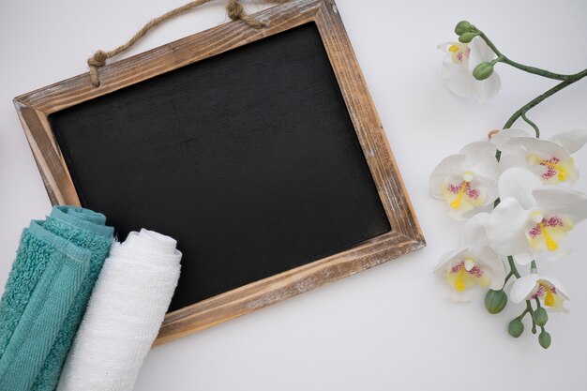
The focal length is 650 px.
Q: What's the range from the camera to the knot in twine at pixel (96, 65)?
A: About 599 mm.
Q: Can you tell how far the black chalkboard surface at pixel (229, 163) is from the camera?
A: About 605 mm.
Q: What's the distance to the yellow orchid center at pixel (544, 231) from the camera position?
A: About 553 mm.
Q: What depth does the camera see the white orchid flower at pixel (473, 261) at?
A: About 585 mm.
